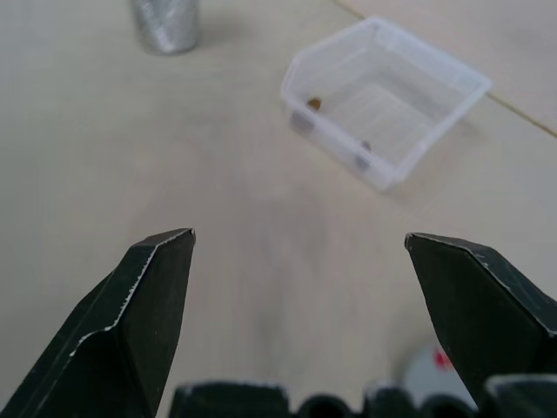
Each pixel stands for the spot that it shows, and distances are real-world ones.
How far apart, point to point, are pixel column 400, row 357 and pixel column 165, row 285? It comes to 133 millimetres.
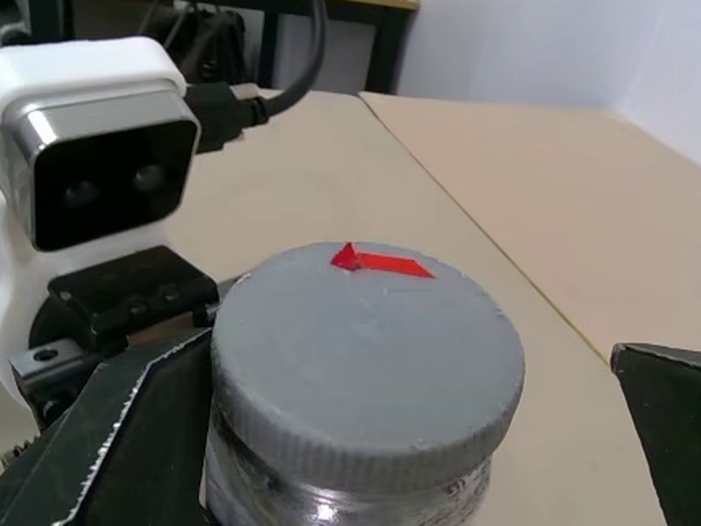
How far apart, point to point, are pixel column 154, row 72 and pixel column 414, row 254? It comes to 84 millimetres.
